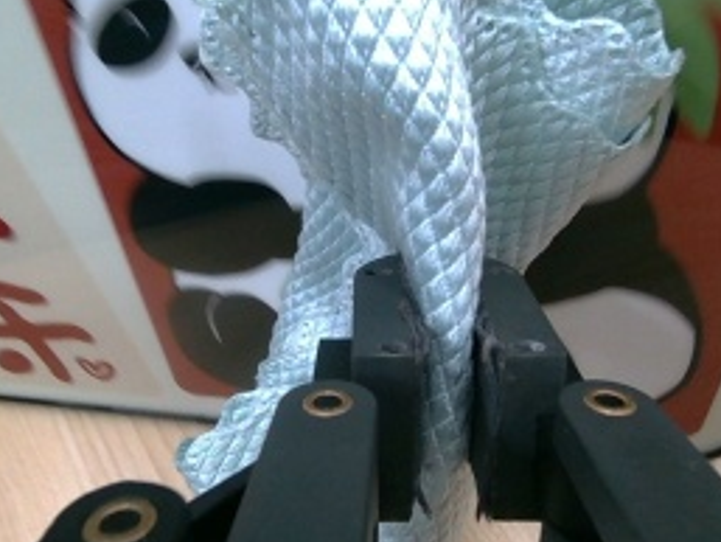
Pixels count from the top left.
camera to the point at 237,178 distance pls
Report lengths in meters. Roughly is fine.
0.12 m
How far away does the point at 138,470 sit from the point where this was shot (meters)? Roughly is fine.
0.20 m
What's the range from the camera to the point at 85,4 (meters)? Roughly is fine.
0.10 m
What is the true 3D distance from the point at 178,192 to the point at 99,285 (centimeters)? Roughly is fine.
4 cm
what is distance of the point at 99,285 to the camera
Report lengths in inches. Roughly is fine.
6 in
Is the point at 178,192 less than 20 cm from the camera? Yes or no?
yes
